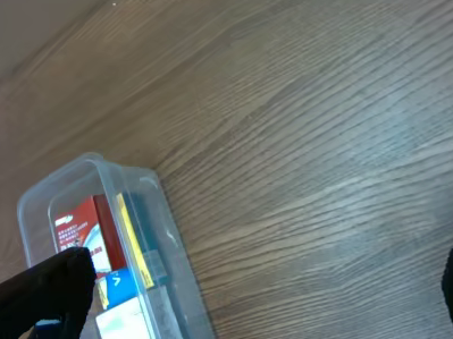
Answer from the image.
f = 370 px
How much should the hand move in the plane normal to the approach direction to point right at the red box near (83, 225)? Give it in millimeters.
The in-plane displacement from the gripper axis to the red box near (83, 225) amounts to 204 mm left and 194 mm down.
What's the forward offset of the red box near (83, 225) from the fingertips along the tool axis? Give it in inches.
The red box near (83, 225) is 10 in ahead.
